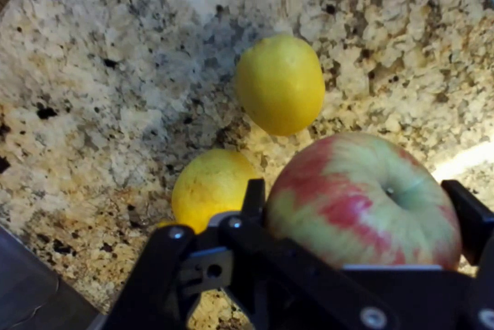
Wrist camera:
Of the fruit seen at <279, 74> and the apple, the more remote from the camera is the fruit.
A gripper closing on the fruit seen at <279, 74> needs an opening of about 2.1 inches.
